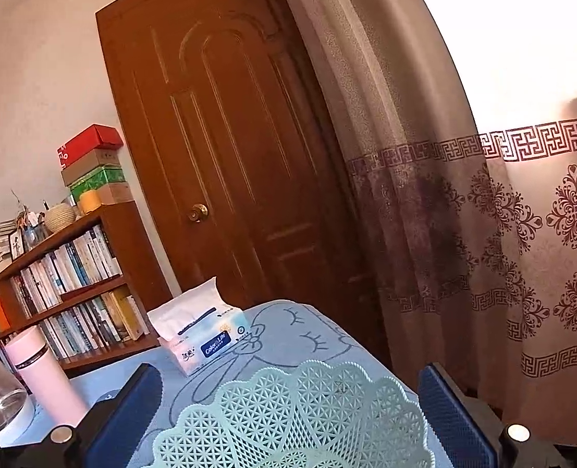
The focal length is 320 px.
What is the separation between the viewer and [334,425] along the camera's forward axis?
9.15 inches

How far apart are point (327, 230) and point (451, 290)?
562 millimetres

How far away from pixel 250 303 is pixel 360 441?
1.11 meters

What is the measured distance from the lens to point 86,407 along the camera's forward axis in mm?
360

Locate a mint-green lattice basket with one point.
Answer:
(238, 436)

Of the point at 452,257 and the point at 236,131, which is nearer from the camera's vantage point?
the point at 452,257

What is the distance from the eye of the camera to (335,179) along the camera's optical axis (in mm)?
1214

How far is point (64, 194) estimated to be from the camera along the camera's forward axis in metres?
1.18

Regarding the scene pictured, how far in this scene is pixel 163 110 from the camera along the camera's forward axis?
46.11 inches

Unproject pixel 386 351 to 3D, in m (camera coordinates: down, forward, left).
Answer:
(0.499, 1.269, -0.426)

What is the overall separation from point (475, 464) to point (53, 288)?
5.012 feet

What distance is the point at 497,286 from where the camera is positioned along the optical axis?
70.2cm

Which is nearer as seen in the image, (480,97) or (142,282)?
(480,97)

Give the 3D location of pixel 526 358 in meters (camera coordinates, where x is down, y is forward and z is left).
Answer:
(0.216, 0.443, -0.450)

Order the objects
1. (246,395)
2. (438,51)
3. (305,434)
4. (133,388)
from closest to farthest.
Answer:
1. (133,388)
2. (305,434)
3. (246,395)
4. (438,51)

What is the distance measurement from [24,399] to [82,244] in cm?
82.6

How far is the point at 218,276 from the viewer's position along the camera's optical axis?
1.27 m

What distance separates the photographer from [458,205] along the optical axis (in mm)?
704
